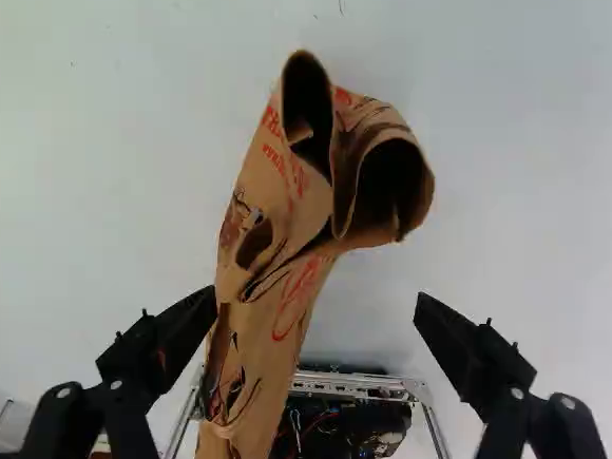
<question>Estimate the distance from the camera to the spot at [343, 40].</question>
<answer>309 mm</answer>
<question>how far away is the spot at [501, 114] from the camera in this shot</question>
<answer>336 mm</answer>
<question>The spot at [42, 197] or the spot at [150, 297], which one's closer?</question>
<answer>The spot at [42, 197]</answer>
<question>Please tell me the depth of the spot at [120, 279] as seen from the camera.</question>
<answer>521 mm</answer>
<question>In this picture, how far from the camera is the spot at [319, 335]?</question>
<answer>577 mm</answer>
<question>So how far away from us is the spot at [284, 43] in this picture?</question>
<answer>314 mm</answer>
